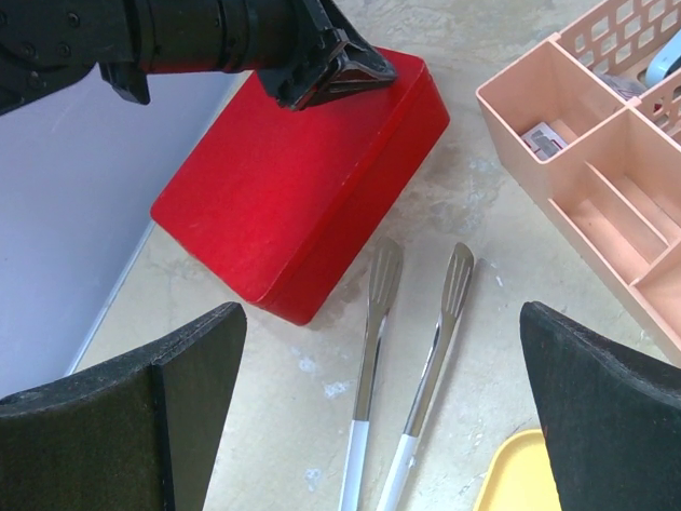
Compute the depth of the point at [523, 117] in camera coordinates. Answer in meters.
About 0.364 meters.
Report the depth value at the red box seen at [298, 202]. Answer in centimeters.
About 39.8 centimeters.
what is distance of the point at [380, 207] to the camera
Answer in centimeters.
About 42.3 centimeters.
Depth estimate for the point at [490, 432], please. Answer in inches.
About 12.5 inches.
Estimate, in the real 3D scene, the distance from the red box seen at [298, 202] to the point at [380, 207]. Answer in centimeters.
About 7.5 centimeters.
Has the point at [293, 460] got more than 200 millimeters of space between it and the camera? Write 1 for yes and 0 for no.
1
